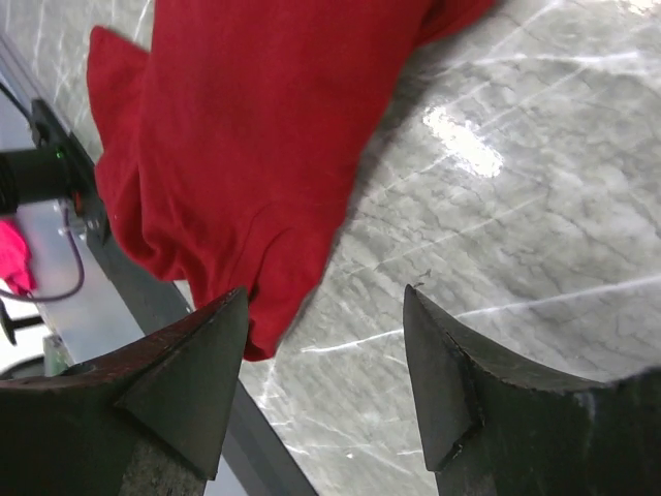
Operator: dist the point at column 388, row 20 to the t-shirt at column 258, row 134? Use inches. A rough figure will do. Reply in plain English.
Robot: About 4 inches.
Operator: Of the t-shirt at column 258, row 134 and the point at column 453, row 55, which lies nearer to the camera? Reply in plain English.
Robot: I'd say the point at column 453, row 55.
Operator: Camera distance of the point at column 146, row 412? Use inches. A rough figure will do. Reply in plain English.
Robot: Somewhere near 3 inches.
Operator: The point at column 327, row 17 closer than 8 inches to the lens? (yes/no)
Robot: Yes.
